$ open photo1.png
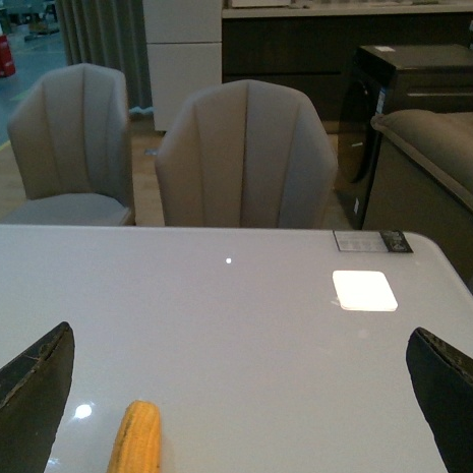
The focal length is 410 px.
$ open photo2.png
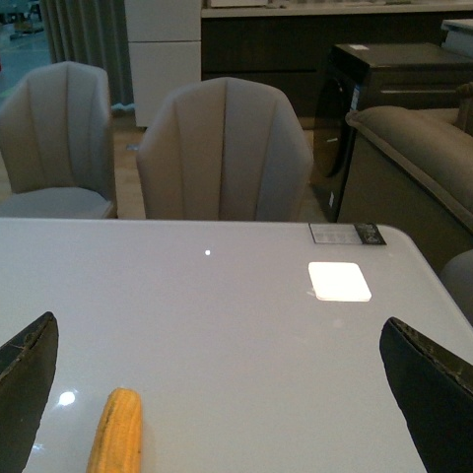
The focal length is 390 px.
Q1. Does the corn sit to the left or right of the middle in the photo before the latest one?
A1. left

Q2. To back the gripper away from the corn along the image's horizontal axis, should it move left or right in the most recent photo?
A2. right

